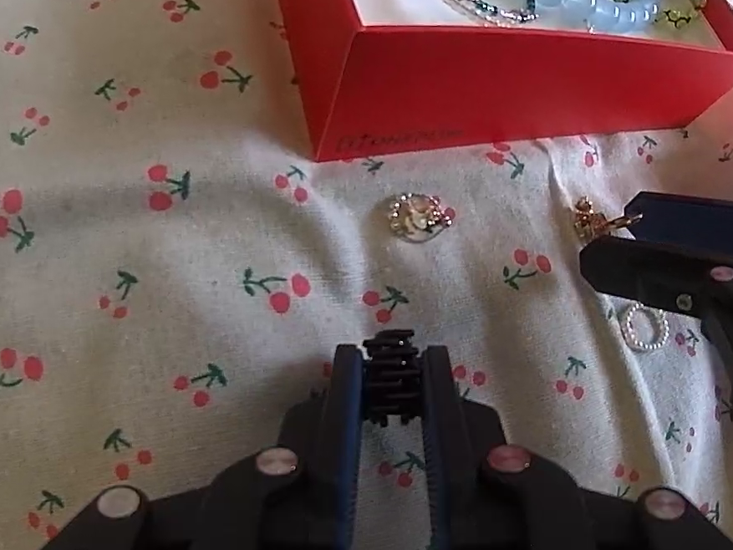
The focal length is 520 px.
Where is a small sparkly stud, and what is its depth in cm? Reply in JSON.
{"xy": [417, 218], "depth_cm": 15.4}
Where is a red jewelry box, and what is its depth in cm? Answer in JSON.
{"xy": [375, 86], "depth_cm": 12.4}
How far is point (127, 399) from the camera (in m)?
0.108
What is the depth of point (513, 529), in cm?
6.7
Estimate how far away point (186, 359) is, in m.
0.116
